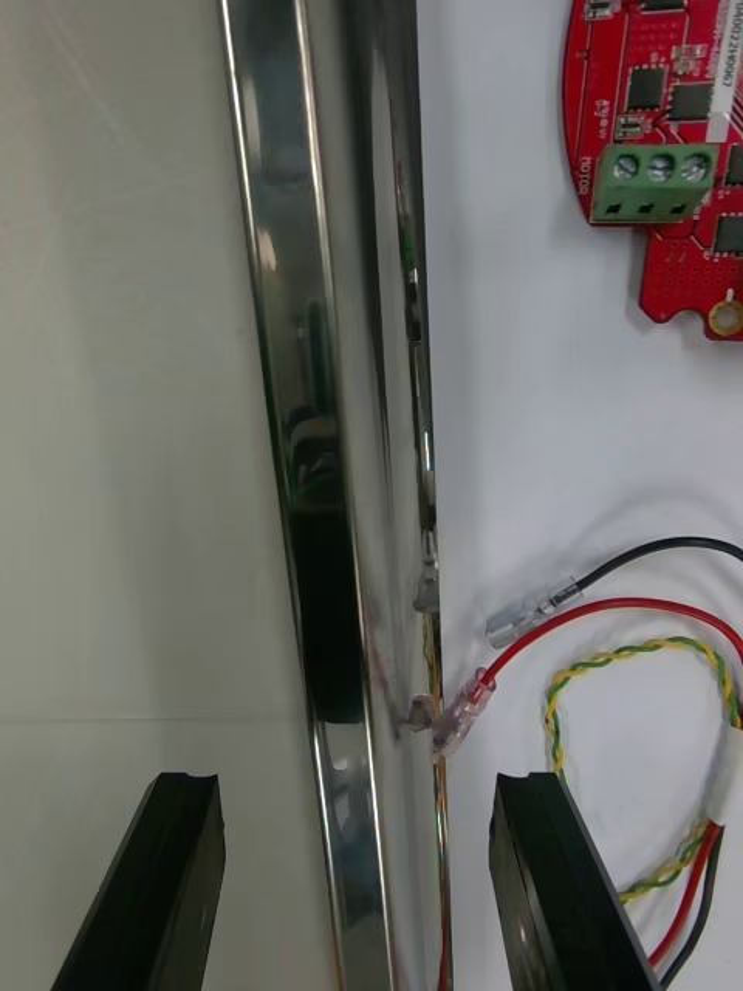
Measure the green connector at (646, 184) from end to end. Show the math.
Real span: about 1.7 cm
Endpoints: (595, 184), (712, 184)
Apparent span = 712 - 595 = 117 px
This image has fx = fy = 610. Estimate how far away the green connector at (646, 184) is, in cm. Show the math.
Distance = focal length * real span / apparent span = 610 * 1.7 / 117 = 8.9 cm
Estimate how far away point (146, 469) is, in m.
0.130
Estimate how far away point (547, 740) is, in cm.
13.9
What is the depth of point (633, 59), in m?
0.099
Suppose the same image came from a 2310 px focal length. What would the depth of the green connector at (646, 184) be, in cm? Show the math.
Distance = focal length * real span / apparent span = 2310 * 1.7 / 117 = 33.6 cm
